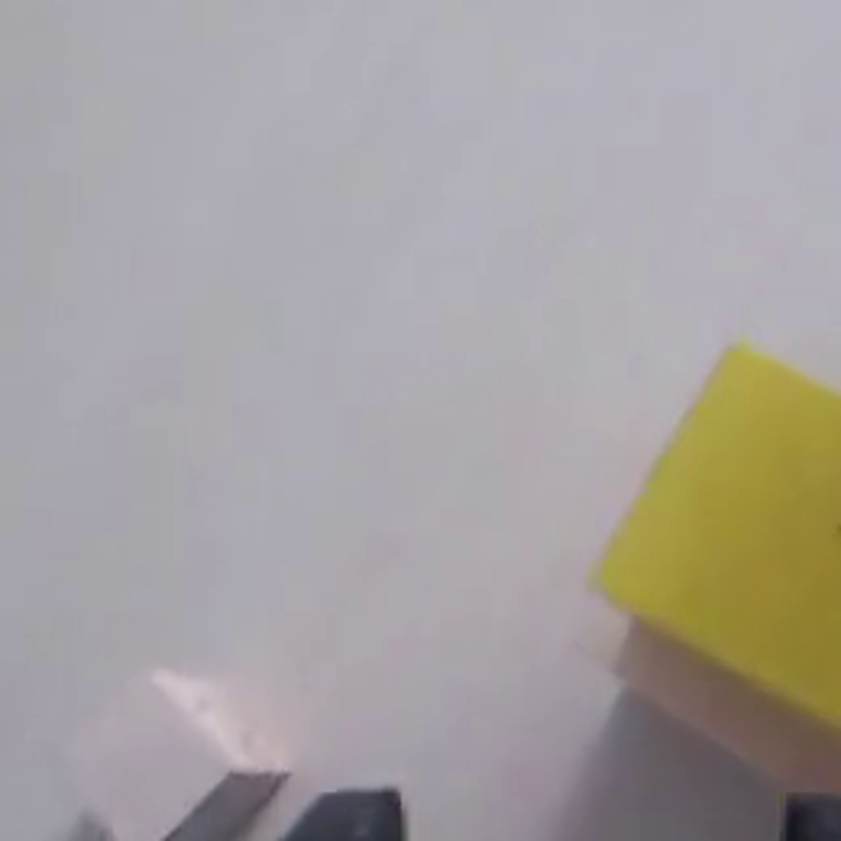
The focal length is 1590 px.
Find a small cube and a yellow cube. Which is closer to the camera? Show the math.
Small cube: at (166, 755), depth ≈ 43.2 cm
Yellow cube: at (800, 528), depth ≈ 31.2 cm
Comparison: 31.2 < 43.2
Closer to the camera: yellow cube
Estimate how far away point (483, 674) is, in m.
0.460
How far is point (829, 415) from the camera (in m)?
0.316
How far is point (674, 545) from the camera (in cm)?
31.6
